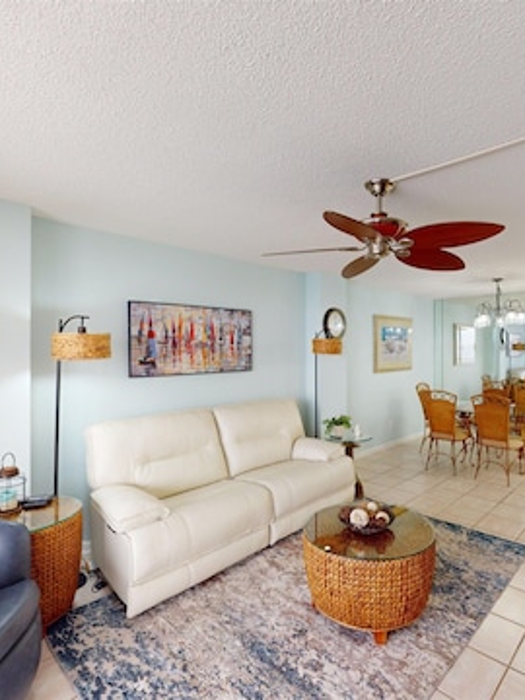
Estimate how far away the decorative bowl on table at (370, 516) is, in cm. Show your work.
Opposite edges: (338, 517), (395, 517)
True size ≈ 33.0 cm
Size in the image = 395 - 338 = 57 px
Focal length ≈ 400 px
Depth = focal length * true size / size in the image = 400 * 33.0 / 57 = 231.6 cm
